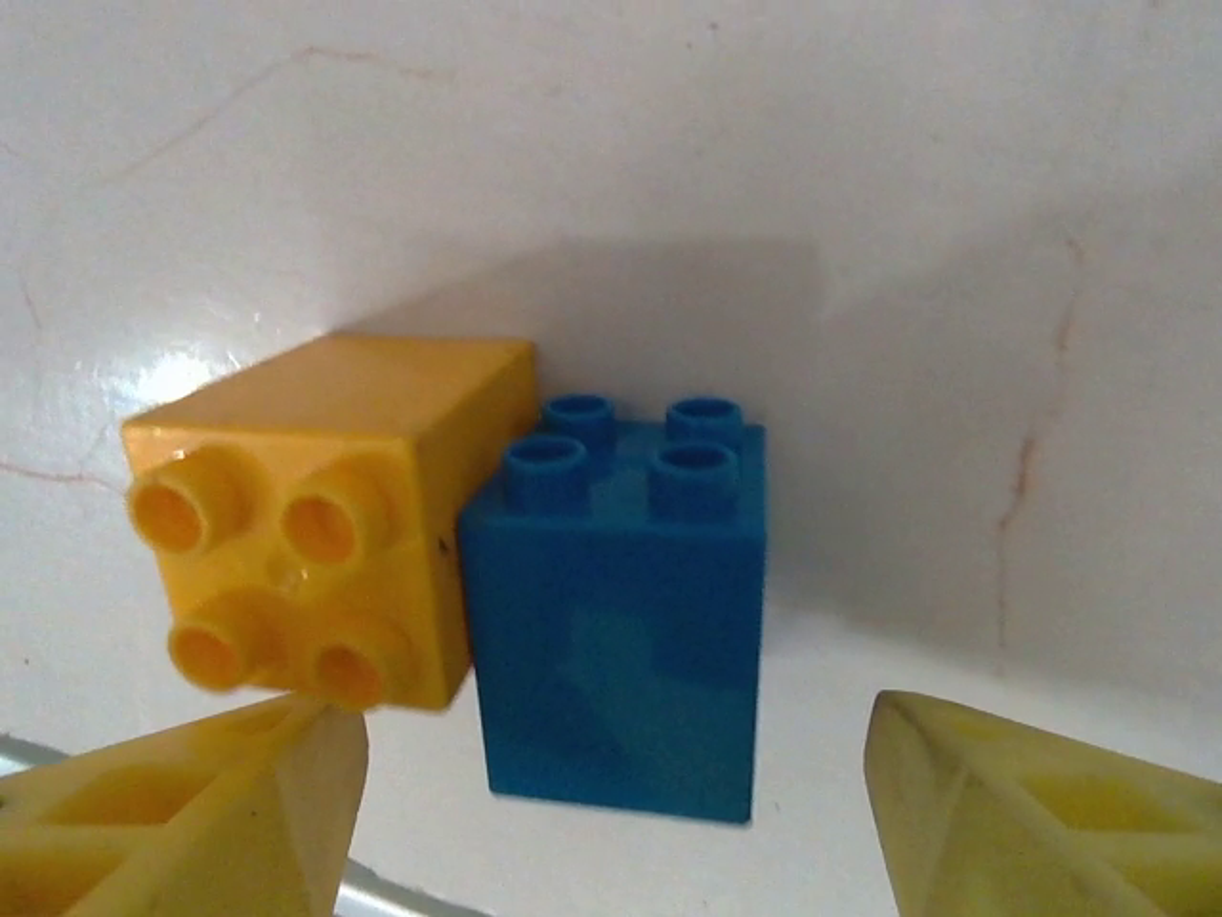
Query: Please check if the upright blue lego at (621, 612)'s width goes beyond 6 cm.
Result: Nope.
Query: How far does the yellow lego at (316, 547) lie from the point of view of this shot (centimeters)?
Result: Depth: 7.2 cm.
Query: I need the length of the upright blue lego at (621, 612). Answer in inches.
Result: I make the upright blue lego at (621, 612) about 1.9 in.
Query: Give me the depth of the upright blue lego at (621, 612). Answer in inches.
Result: 3.1 in from the camera.
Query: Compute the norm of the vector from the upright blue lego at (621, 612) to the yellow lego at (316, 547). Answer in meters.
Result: Roughly 0.031 m.
